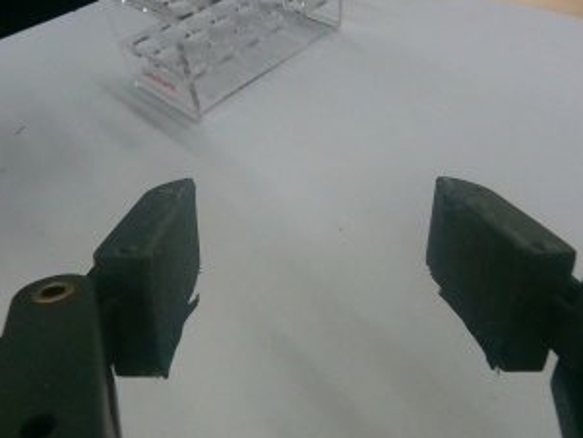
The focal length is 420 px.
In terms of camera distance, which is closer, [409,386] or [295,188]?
[409,386]

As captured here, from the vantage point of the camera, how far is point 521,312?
7.7cm

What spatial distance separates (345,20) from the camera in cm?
35.6

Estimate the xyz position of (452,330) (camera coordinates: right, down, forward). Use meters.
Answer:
(0.067, 0.047, 0.178)

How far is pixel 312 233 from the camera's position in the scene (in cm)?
21.5

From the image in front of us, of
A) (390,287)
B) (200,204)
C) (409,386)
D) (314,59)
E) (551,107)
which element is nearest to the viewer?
(409,386)

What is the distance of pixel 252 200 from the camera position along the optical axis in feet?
0.762

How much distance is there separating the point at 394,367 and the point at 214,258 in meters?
0.097

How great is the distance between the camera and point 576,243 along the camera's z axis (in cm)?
20.1

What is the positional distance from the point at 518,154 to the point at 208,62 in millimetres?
195

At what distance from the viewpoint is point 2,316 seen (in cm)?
19.5

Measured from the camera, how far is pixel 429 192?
0.227 m

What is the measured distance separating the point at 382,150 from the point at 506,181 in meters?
0.069

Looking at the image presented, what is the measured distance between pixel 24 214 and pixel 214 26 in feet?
0.517

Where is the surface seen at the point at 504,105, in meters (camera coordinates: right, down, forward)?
(0.136, -0.073, 0.270)

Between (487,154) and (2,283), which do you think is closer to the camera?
(2,283)

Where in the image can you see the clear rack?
(219,33)

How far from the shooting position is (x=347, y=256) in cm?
20.5
